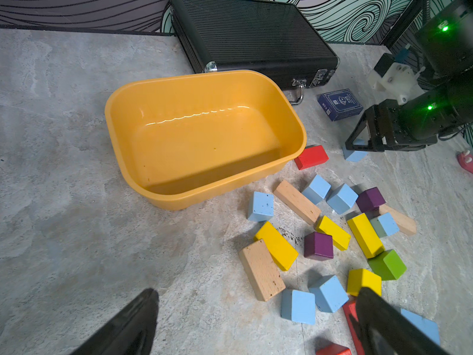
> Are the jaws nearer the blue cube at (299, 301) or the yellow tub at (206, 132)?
That's the blue cube.
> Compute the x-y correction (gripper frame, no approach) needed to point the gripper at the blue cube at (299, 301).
Shift 1.9 inches right and 5.2 inches down.
